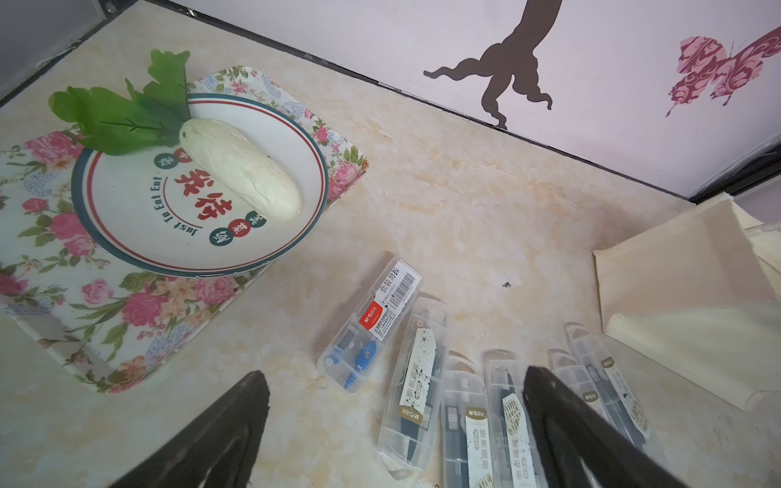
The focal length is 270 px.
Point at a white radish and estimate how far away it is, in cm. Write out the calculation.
Pixel: (241, 169)
Endpoints: (226, 186), (259, 148)
Span in pixels = √((259 - 226)² + (186 - 148)²) = 50 px
Physical span ≈ 4.2 cm
Depth = focal length × physical span / span in pixels = 270 × 4.2 / 50 = 22.7 cm
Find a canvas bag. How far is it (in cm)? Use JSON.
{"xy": [684, 296], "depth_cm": 29.9}
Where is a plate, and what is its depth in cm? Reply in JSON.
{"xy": [139, 220], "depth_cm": 22.7}
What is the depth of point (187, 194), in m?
0.25
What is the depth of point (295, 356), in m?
0.23
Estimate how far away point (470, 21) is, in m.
0.41
